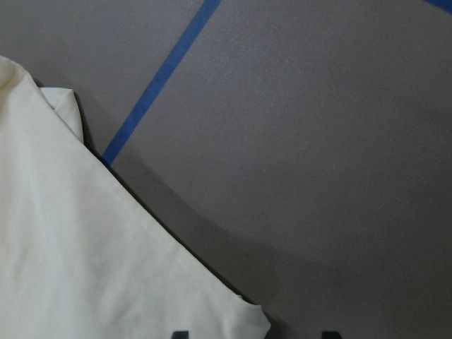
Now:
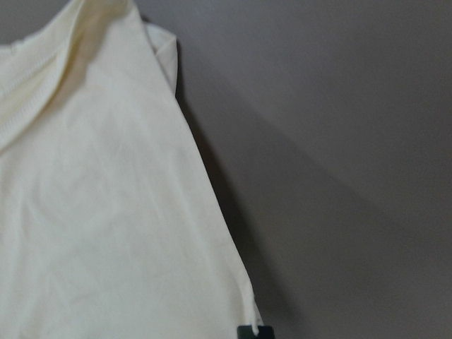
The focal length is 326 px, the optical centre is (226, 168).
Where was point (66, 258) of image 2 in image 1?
out of view
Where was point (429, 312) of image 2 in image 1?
out of view
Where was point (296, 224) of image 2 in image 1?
out of view
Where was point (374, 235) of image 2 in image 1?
out of view
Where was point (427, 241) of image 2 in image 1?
out of view
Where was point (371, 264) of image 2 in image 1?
out of view
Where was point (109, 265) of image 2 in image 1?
out of view
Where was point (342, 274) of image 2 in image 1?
out of view
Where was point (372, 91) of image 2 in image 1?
out of view
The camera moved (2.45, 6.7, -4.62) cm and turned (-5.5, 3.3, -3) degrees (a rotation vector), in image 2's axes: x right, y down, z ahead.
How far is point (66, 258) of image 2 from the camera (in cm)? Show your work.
Same point in image 1: out of view, so can't triangulate
Depth by eye ≈ 25.2 cm
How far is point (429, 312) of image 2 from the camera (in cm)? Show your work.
Same point in image 1: out of view, so can't triangulate
Depth by eye ≈ 19.0 cm
